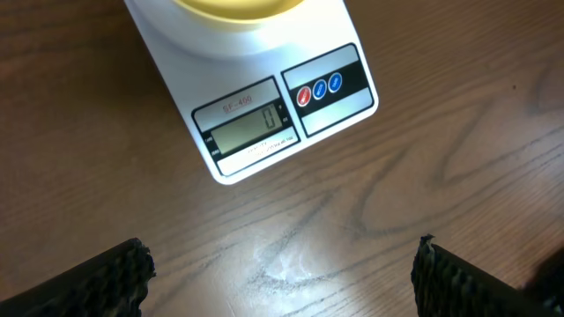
Next target the display: what gripper-frame move gets the fingertips there?
Answer:
left: 1.7cm, up: 0.1cm and forward: 13.6cm
Please report the distance between the fingertips and the scale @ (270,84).
A) 27.1cm B) 15.0cm
Answer:
B
